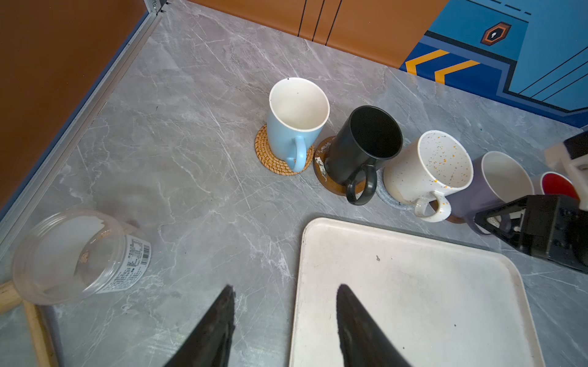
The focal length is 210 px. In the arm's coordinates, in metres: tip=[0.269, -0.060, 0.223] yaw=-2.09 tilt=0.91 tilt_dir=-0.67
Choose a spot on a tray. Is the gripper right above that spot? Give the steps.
Tray: at (413, 285)
Going straight down, the gripper lands at: (254, 286)
Error right in the picture ≈ 0.245 m
Error up in the picture ≈ -0.001 m
Picture right, in the arm's axes = (cos(yaw), sin(yaw)) = (cos(-2.09), sin(-2.09)) = (-0.496, -0.868)
Picture up, in the arm's axes = (-sin(yaw), cos(yaw)) = (0.868, -0.496)
Move = error right × picture right + error up × picture up = 0.245 × (-0.496, -0.868) + (-0.001) × (0.868, -0.496) = (-0.122, -0.212) m
New position = tip + move = (0.269, -0.060) + (-0.122, -0.212) = (0.147, -0.272) m
Length of the move = √((-0.122)² + (-0.212)²) = 0.245 m
Lined up (within 0.02 m)? 0.245 ≥ 0.02, so no
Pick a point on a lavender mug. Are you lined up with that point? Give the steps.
Lavender mug: at (470, 196)
Going straight down, the gripper lands at: (254, 286)
Error right in the picture ≈ 0.323 m
Error up in the picture ≈ 0.116 m
Picture right, in the arm's axes = (cos(yaw), sin(yaw)) = (cos(-2.09), sin(-2.09)) = (-0.496, -0.868)
Picture up, in the arm's axes = (-sin(yaw), cos(yaw)) = (0.868, -0.496)
Move = error right × picture right + error up × picture up = 0.323 × (-0.496, -0.868) + 0.116 × (0.868, -0.496) = (-0.060, -0.338) m
New position = tip + move = (0.269, -0.060) + (-0.060, -0.338) = (0.209, -0.398) m
Length of the move = √((-0.060)² + (-0.338)²) = 0.343 m
Lined up (within 0.02 m)? 0.343 ≥ 0.02, so no
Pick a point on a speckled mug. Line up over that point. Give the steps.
Speckled mug: at (426, 171)
Going straight down, the gripper lands at: (254, 286)
Error right in the picture ≈ 0.218 m
Error up in the picture ≈ 0.133 m
Picture right, in the arm's axes = (cos(yaw), sin(yaw)) = (cos(-2.09), sin(-2.09)) = (-0.496, -0.868)
Picture up, in the arm's axes = (-sin(yaw), cos(yaw)) = (0.868, -0.496)
Move = error right × picture right + error up × picture up = 0.218 × (-0.496, -0.868) + 0.133 × (0.868, -0.496) = (0.007, -0.255) m
New position = tip + move = (0.269, -0.060) + (0.007, -0.255) = (0.276, -0.315) m
Length of the move = √(0.007² + (-0.255)²) = 0.255 m
Lined up before moving (within 0.02 m)? 0.255 ≥ 0.02, so no
